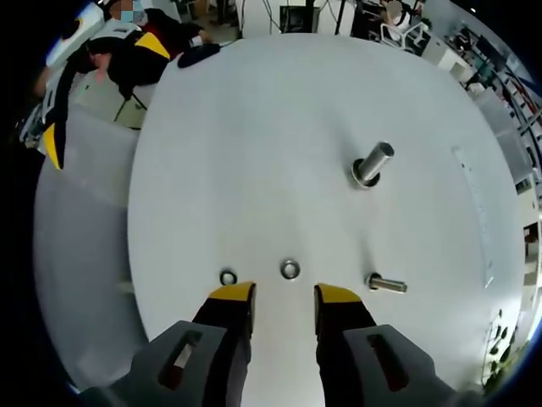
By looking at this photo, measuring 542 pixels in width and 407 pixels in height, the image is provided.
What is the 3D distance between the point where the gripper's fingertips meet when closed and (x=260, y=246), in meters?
0.060

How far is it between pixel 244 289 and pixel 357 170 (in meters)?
0.160

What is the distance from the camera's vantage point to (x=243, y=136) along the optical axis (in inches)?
8.40

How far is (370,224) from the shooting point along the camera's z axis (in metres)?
0.180

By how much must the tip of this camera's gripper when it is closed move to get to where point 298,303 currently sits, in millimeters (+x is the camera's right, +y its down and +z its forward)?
(17, 33, 35)

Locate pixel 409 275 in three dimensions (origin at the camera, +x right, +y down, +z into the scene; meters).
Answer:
(0.158, 0.081, 0.161)

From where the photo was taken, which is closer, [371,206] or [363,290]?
[363,290]

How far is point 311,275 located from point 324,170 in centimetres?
11.6

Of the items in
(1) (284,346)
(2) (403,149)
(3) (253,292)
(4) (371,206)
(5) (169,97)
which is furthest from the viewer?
(5) (169,97)

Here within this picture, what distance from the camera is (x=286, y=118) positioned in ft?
0.721

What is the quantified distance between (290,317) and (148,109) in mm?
414

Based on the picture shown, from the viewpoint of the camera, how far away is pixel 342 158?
20.1 cm

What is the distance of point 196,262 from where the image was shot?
173 mm

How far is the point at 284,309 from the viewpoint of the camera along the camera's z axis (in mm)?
159

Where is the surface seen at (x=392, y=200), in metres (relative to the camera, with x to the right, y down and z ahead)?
(0.139, -0.009, 0.186)

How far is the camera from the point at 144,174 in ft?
0.677

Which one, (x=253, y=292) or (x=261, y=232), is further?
(x=261, y=232)

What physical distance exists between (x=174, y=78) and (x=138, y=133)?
6.28 inches

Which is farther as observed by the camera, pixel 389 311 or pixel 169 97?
pixel 169 97

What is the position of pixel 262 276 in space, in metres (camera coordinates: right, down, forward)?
(-0.015, 0.068, 0.169)

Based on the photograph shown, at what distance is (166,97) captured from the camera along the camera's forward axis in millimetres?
252

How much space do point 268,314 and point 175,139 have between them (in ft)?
0.840

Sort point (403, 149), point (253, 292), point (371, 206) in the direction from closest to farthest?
1. point (253, 292)
2. point (371, 206)
3. point (403, 149)

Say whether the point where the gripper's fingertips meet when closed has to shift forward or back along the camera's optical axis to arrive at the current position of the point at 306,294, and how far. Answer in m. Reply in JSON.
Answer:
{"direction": "forward", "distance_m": 0.037}

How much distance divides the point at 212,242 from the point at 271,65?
0.319 m

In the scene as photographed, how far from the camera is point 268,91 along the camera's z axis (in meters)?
0.237

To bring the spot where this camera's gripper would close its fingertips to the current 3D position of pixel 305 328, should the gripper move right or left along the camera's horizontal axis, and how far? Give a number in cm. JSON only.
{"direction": "right", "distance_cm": 2.5}
